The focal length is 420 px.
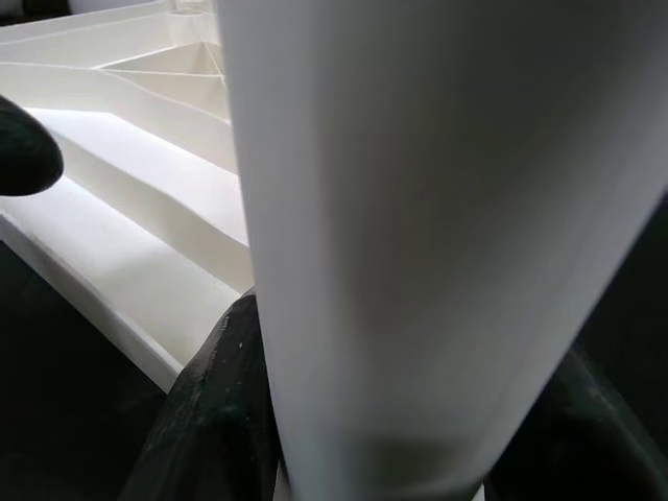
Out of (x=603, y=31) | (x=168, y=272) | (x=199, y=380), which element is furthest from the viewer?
(x=168, y=272)

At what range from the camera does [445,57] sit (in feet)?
0.14

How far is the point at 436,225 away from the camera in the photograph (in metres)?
0.05

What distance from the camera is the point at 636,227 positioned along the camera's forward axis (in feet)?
0.19

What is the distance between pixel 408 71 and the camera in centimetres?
4.3

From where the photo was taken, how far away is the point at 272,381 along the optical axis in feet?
0.20

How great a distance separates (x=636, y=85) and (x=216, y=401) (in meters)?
0.06

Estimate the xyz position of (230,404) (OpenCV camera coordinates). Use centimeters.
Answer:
(-1.4, 2.1, 5.7)

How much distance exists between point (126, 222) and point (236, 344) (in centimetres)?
15.5

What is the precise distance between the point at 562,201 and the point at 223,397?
0.05 metres

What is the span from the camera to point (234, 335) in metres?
0.07

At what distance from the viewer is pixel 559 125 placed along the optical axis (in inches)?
1.74

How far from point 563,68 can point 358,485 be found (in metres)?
0.06

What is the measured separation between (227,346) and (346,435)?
0.072 ft

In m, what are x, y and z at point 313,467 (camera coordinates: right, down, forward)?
(-0.003, 0.032, 0.061)

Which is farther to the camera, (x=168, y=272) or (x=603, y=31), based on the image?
(x=168, y=272)

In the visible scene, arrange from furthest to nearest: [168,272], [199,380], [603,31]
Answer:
[168,272] → [199,380] → [603,31]

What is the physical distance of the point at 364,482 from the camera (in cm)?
5.9

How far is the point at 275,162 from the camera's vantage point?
56 millimetres

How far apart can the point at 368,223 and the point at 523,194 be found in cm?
1.8

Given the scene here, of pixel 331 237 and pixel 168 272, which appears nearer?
pixel 331 237

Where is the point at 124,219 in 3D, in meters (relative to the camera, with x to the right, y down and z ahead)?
(-0.096, -0.012, 0.194)
